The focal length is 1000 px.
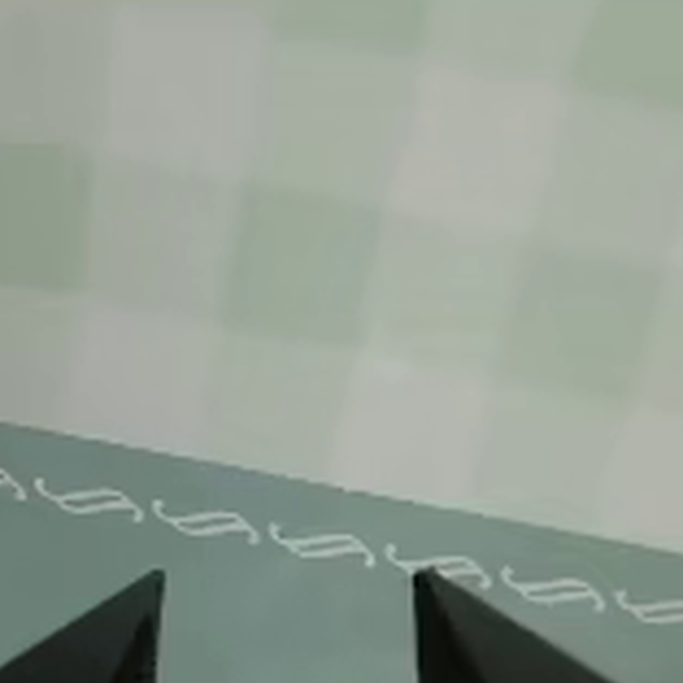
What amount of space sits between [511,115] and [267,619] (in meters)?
0.16

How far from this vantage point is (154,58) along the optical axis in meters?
0.26

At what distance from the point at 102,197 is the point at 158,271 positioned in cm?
2.5

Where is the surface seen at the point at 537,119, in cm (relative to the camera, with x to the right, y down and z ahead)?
(5.1, -5.7, 26.8)

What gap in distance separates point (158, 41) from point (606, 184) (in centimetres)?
12.3

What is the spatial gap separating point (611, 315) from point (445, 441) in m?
0.06

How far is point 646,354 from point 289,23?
0.431 ft

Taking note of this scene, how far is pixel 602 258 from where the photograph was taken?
0.908 feet

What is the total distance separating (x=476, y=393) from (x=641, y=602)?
0.08 m

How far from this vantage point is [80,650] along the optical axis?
0.15m

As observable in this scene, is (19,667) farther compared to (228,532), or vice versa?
(228,532)

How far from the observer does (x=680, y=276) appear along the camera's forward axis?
0.914ft

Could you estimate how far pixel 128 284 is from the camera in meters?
0.27

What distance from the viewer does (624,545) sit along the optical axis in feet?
0.97

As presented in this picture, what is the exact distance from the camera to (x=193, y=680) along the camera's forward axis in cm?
30.1

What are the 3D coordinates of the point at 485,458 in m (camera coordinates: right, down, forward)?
(0.041, 0.034, 0.288)

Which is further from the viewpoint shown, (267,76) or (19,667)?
(267,76)

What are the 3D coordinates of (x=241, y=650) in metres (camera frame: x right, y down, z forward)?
(-0.031, 0.095, 0.299)

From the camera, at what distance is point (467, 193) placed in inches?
10.69

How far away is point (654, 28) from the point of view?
26.4 centimetres

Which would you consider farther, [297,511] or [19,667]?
[297,511]
